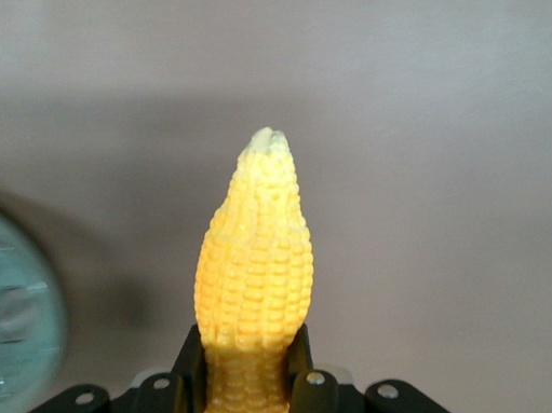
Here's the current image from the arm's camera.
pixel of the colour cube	can't see any colour cube
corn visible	YES
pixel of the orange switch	not found
